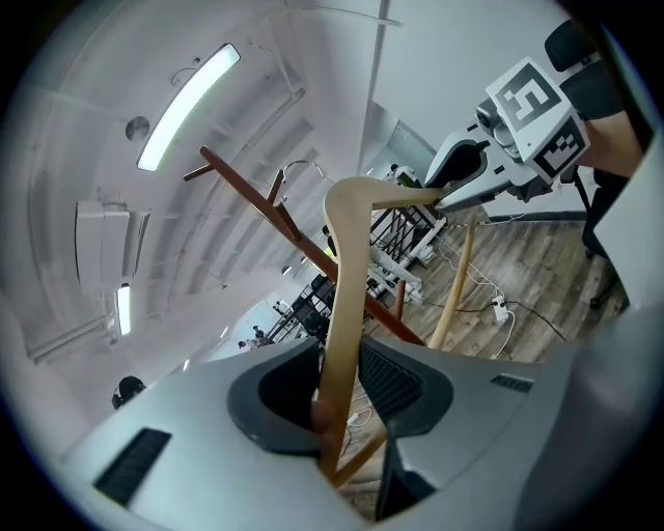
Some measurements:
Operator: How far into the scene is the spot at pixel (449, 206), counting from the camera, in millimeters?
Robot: 156 mm
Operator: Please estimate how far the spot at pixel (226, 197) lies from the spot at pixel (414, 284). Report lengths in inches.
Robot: 146.3 in
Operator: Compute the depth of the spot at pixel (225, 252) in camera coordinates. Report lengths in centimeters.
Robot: 375.3 cm
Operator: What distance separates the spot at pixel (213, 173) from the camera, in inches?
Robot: 72.8 in
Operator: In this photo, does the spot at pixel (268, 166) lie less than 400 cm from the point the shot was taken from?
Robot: Yep
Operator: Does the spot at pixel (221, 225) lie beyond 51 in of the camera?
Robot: Yep
